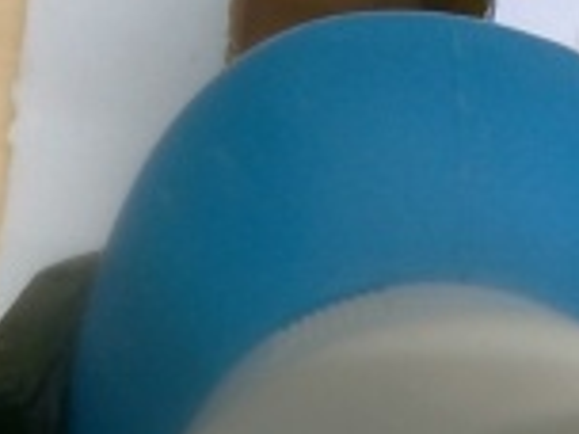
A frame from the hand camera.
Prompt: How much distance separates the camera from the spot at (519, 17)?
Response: Around 48.0 cm.

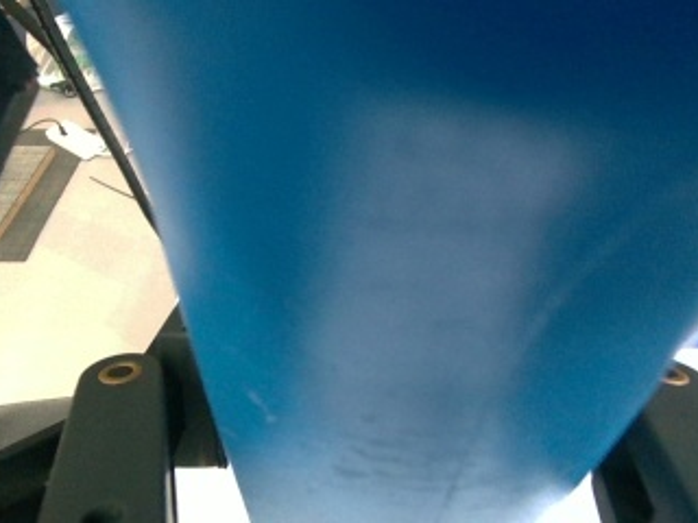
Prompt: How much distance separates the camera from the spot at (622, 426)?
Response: Around 6.8 cm.

